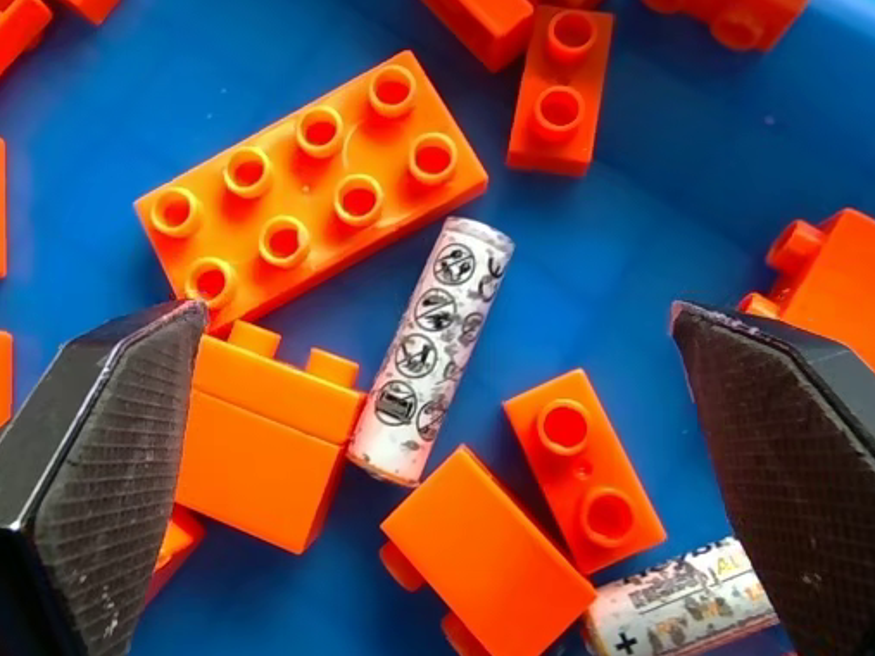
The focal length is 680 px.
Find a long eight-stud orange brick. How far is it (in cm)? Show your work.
Pixel: (311, 189)
Edges: (166, 275), (452, 117)
Span in the image = √((452 - 166)² + (275 - 117)²) = 327 px
True span ≈ 6.4 cm
Depth = focal length × true span / span in the image = 680 × 6.4 / 327 = 13.3 cm
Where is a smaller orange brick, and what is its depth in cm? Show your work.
Pixel: (587, 470)
Edges: (542, 383), (624, 556)
Span in the image = √((624 - 542)² + (556 - 383)²) = 191 px
True span ≈ 3.1 cm
Depth = focal length × true span / span in the image = 680 × 3.1 / 191 = 11.0 cm
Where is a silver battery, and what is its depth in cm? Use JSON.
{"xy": [428, 351], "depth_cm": 12.2}
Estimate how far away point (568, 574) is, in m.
0.110
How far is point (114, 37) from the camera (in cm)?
15.8
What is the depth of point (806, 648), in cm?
7.0
